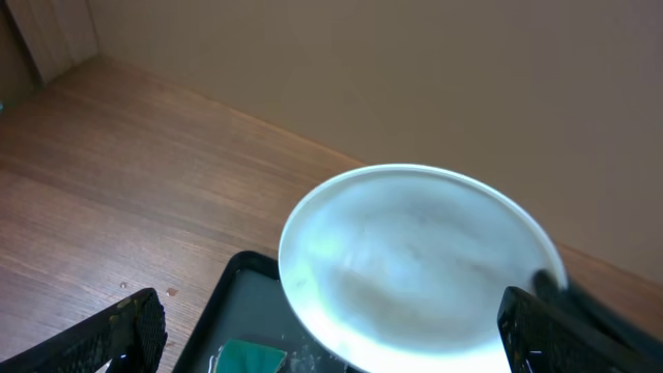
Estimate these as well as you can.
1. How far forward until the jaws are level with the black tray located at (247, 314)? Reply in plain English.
To be level with the black tray located at (247, 314), the gripper must still advance 22.7 centimetres.
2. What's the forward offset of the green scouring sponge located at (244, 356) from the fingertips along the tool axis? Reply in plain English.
Moving straight along its axis, the tool tip reaches the level of the green scouring sponge located at (244, 356) after 16.7 centimetres.
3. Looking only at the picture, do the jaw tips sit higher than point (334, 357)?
Yes.
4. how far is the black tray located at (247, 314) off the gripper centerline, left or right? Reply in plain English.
The lateral offset of the black tray located at (247, 314) from the gripper fingertips is 10.3 centimetres to the left.
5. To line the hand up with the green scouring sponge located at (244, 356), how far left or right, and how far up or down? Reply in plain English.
Before approaching the green scouring sponge located at (244, 356), the arm must first move 9.1 centimetres to the left and 24.5 centimetres down.
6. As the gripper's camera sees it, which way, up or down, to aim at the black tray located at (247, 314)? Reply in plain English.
From the wrist cam's viewpoint, getting the tool on the black tray located at (247, 314) means going down.
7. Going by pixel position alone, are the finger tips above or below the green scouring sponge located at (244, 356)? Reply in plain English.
The finger tips appear above the green scouring sponge located at (244, 356) in the photo.
